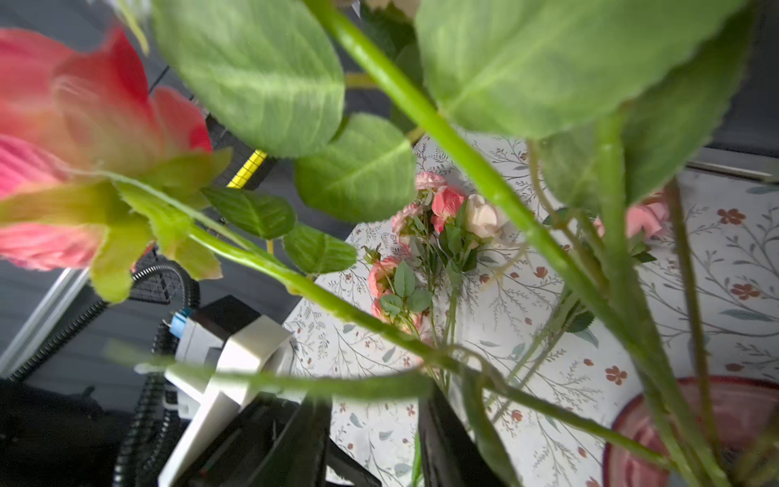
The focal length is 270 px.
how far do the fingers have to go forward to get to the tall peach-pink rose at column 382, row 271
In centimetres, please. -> 32.3
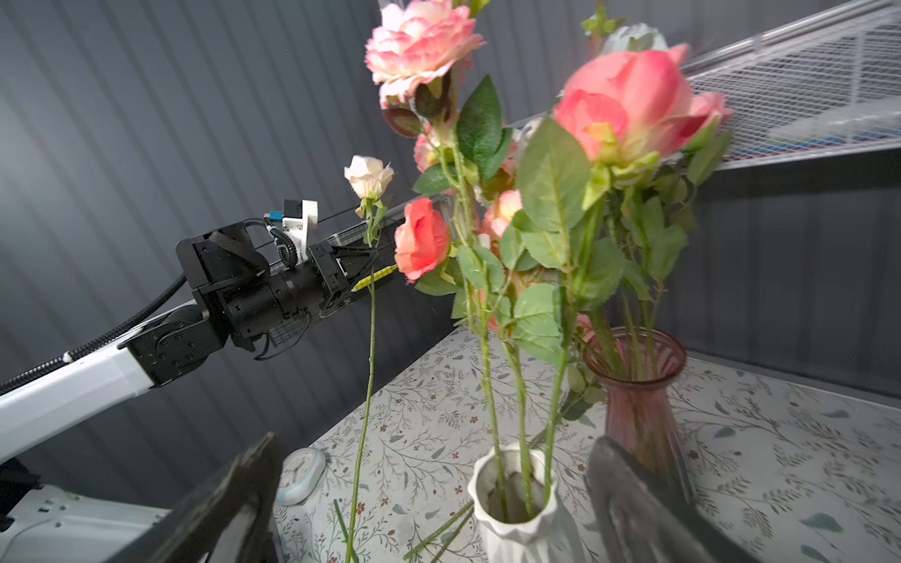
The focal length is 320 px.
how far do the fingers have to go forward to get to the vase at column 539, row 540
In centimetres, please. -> 5.9
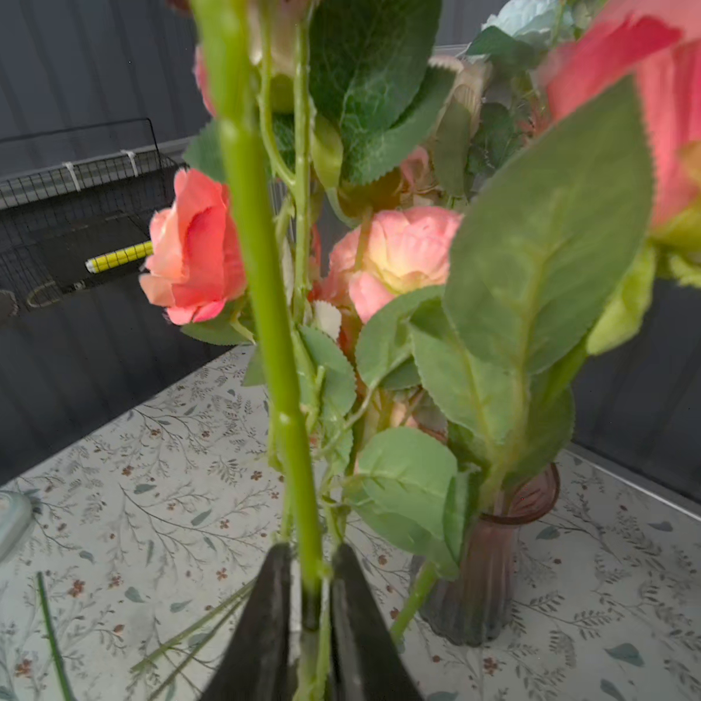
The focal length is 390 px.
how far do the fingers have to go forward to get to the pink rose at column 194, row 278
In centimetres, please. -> 11.5
